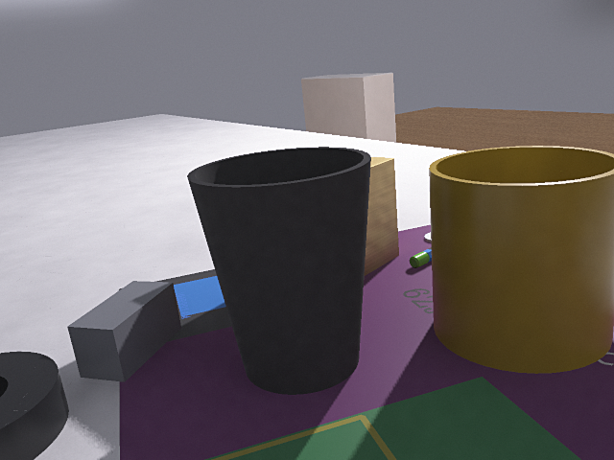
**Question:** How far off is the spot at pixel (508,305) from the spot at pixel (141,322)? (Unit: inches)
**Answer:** 6.5

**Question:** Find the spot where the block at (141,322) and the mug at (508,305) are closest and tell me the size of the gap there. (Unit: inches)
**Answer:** 5.2

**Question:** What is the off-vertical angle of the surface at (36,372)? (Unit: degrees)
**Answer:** 90

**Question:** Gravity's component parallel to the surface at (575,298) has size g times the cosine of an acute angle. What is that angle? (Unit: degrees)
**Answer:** 0

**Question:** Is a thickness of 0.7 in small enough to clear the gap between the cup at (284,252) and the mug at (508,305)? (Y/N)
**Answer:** Y.

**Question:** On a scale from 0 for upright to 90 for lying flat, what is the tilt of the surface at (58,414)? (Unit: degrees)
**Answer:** 0

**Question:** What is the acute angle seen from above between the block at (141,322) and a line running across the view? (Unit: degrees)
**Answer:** 73

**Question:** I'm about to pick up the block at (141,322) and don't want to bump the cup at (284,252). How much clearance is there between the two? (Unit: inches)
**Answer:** 1.8

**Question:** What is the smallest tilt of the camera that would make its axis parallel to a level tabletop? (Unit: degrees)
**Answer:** 18

